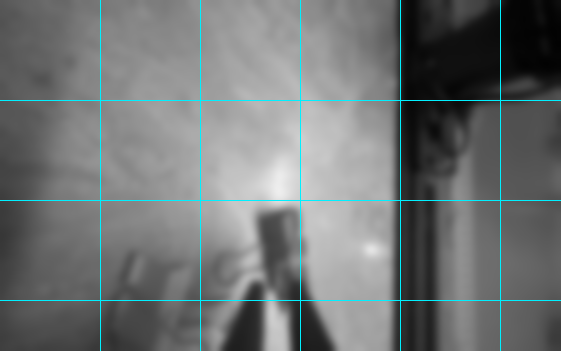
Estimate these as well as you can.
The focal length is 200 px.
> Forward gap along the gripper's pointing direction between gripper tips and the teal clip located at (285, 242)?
1.1 inches
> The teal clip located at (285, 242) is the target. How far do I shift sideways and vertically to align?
right 0.2 inches, up 0.1 inches
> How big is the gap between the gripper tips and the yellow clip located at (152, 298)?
2.3 inches
